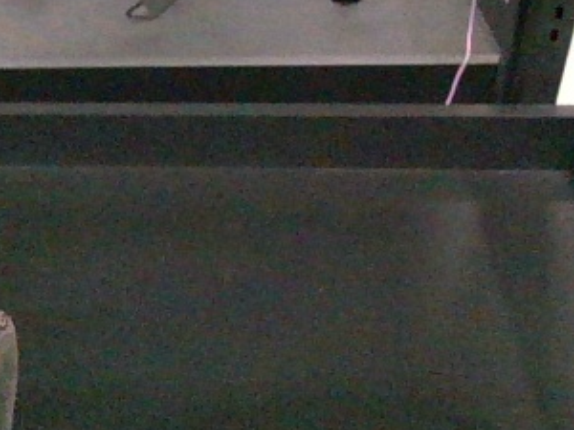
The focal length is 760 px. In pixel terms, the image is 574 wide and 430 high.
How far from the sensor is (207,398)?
23.28 inches

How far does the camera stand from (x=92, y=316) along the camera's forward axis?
2.178 feet

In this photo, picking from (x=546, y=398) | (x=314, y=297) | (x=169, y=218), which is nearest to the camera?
(x=546, y=398)

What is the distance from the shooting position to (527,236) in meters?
0.757

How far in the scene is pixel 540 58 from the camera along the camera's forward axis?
31.75 inches

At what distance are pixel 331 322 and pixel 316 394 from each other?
0.082 m

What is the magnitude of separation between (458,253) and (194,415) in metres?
0.303

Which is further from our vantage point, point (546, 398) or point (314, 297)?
point (314, 297)

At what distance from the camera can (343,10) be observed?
1.196 m

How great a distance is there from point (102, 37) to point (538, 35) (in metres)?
0.643

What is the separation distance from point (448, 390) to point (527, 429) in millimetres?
63

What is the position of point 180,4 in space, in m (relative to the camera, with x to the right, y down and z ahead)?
(-0.175, -0.346, 1.232)

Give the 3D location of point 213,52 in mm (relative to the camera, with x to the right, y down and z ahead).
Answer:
(-106, -234, 1081)

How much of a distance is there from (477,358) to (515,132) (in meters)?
0.298

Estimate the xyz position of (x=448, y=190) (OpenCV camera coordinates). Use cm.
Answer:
(17.2, -2.7, 81.9)

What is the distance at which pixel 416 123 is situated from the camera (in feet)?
2.689

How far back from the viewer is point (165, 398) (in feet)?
1.940

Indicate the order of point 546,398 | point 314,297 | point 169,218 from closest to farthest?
point 546,398
point 314,297
point 169,218

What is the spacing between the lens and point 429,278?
0.707 meters

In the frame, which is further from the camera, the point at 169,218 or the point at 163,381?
the point at 169,218

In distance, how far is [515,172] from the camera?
2.777 feet

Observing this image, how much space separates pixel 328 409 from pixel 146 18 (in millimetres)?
801
